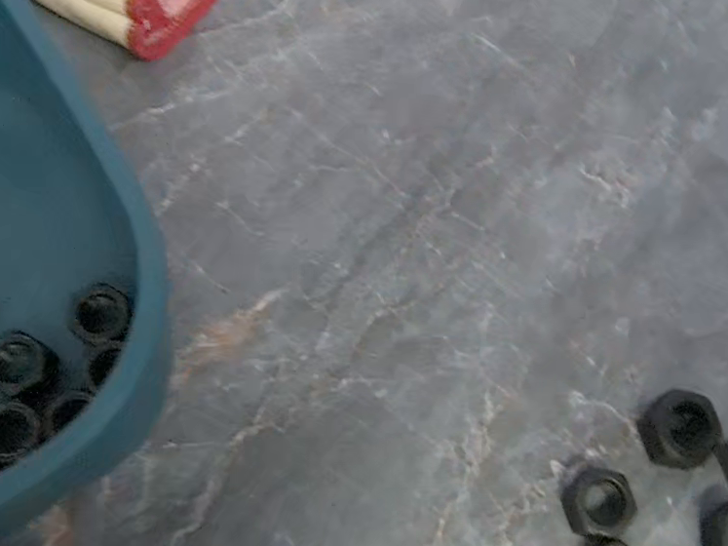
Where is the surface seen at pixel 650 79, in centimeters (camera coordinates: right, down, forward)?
(12.2, -7.5, 28.3)

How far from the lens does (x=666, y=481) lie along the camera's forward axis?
0.22 m

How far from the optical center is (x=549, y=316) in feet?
0.78

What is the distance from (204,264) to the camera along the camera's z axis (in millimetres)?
238

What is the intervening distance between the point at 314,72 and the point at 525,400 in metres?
0.14

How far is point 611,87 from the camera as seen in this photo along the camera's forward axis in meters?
0.28

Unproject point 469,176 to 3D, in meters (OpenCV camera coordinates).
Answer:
(0.042, -0.033, 0.259)

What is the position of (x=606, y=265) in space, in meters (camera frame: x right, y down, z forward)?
(0.094, -0.002, 0.248)

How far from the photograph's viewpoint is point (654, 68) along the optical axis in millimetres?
285

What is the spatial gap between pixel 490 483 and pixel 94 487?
0.13 m

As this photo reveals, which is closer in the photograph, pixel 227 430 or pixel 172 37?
pixel 227 430

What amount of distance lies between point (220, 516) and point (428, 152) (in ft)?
0.48

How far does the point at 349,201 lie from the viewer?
0.25 m

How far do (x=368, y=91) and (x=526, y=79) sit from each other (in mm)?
65

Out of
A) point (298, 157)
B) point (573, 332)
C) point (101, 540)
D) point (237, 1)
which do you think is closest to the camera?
point (101, 540)

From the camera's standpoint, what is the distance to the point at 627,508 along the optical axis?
20.0 centimetres

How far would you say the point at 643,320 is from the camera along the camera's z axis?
0.24 metres

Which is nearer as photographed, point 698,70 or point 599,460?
point 599,460

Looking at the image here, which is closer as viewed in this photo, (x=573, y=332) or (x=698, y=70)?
(x=573, y=332)

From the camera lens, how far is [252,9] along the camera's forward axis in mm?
281

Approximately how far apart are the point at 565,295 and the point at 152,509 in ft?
0.52

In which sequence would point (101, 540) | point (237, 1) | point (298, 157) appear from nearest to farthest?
point (101, 540)
point (298, 157)
point (237, 1)

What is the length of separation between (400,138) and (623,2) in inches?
4.78
